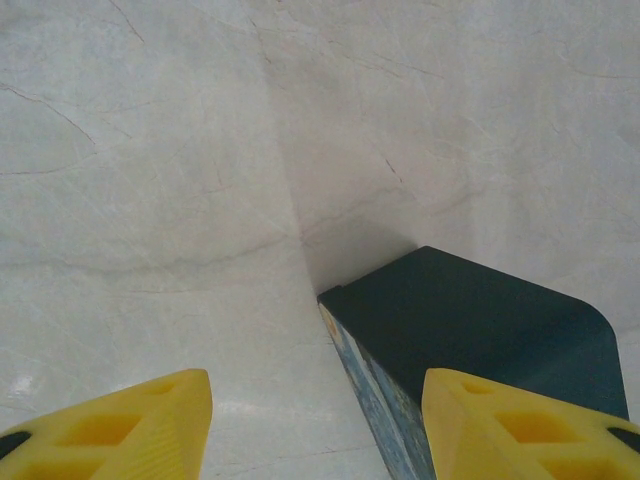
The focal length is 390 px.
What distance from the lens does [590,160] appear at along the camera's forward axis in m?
0.273

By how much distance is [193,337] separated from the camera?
0.737 feet

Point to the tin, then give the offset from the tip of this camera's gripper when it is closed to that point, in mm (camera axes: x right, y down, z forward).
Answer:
[480,320], offset (65, -4, 63)

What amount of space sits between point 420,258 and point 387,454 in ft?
0.403

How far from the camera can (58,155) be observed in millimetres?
189

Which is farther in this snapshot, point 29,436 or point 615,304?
point 615,304

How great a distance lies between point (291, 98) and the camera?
0.697 feet

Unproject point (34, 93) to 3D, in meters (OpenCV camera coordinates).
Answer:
(-0.131, -0.069, 0.182)

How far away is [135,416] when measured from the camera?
2.71 inches

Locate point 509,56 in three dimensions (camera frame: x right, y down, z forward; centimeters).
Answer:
(12.1, -11.5, 24.1)

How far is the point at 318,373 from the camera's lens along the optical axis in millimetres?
251

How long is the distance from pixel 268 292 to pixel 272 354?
0.040 m

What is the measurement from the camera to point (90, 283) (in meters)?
0.205

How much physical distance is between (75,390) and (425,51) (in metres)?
0.275

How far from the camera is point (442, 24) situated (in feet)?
0.742

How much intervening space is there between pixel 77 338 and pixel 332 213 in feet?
0.510

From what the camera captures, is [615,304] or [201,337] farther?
[615,304]

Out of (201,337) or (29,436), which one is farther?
(201,337)
